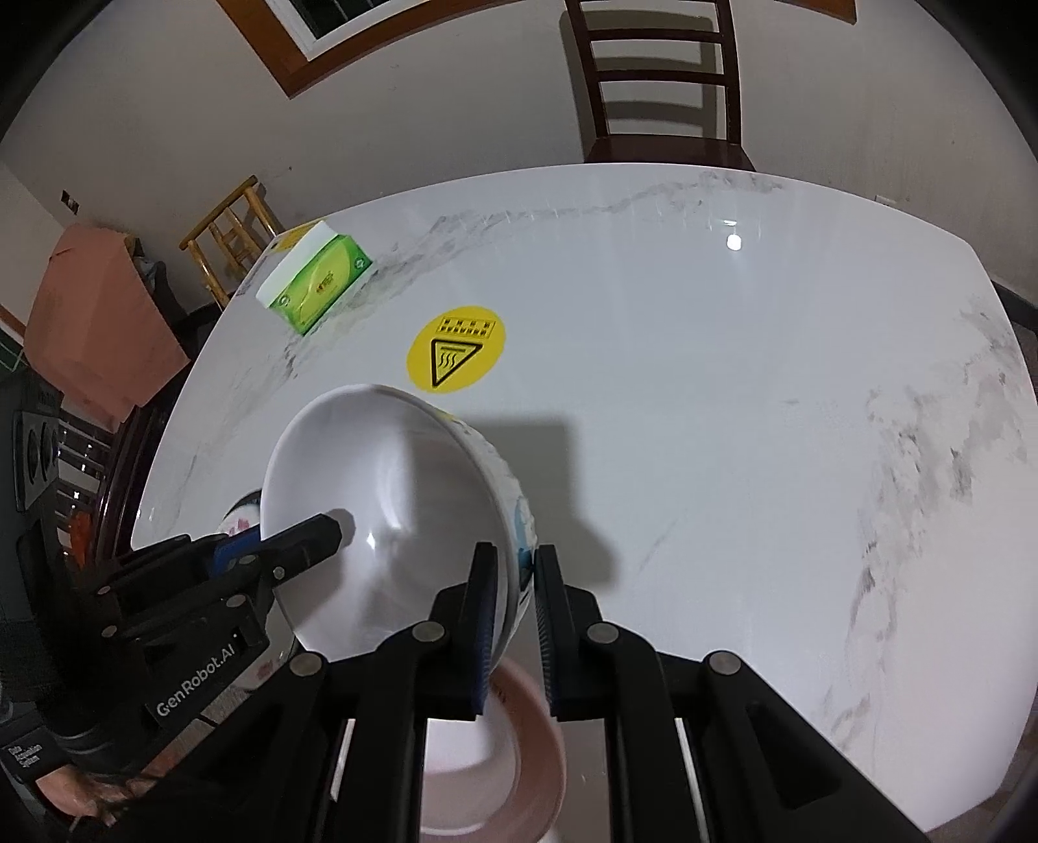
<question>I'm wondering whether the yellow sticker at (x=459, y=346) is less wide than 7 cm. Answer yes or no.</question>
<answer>no</answer>
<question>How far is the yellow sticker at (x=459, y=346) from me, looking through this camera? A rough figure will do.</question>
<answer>0.35 m from the camera.</answer>
